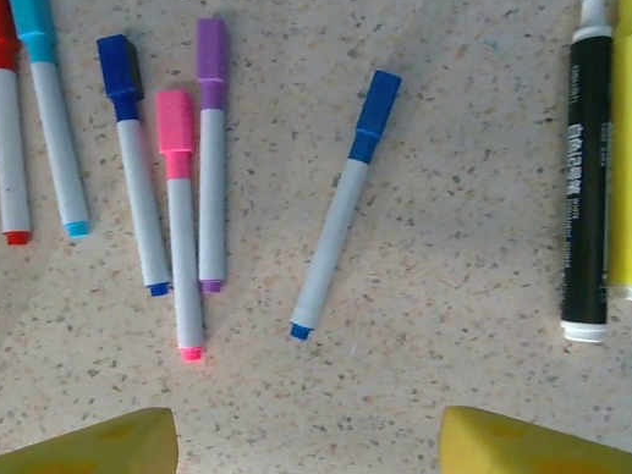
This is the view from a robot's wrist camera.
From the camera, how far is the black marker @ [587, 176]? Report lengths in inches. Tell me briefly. The distance from the camera to the black marker @ [587, 176] is 7.0 inches.
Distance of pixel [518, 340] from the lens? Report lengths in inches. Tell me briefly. From the viewpoint of this photo, pixel [518, 340] is 7.5 inches away.
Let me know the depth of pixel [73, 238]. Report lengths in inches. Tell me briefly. The distance from the camera to pixel [73, 238] is 7.8 inches.
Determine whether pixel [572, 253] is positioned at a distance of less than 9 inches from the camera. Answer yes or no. Yes
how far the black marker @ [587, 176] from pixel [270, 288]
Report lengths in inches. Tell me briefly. Pixel [270, 288] lies at a distance from the black marker @ [587, 176] of about 5.0 inches.
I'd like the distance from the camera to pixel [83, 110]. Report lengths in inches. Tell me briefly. Looking through the camera, pixel [83, 110] is about 7.8 inches away.
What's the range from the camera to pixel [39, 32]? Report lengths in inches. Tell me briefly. The depth of pixel [39, 32] is 7.5 inches.
